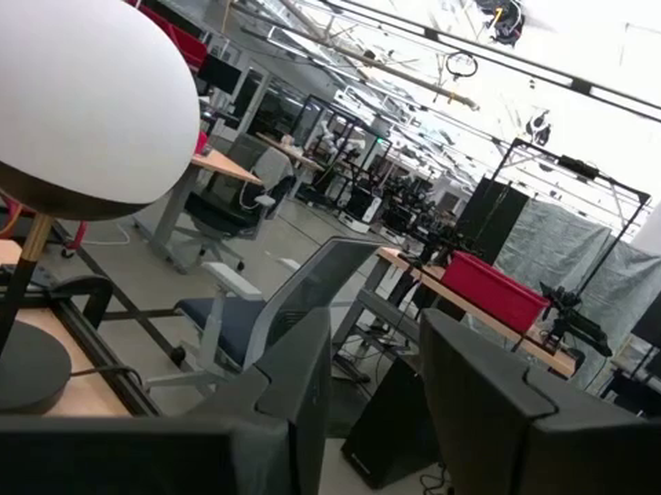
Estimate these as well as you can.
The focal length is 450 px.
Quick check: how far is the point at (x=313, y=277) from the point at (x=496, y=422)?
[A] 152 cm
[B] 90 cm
[A]
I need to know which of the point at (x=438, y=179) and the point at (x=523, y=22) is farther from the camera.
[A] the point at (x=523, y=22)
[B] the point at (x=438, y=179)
[B]
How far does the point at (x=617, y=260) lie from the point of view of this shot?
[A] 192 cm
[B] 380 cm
[B]
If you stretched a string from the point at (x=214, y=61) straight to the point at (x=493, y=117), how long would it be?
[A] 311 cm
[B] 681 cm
[A]
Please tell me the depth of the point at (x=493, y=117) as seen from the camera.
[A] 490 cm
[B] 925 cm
[A]
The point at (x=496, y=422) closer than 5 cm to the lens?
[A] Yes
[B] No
[B]
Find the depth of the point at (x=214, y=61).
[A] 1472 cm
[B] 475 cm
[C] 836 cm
[B]
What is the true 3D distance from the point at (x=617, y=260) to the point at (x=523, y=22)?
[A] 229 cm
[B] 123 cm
[A]
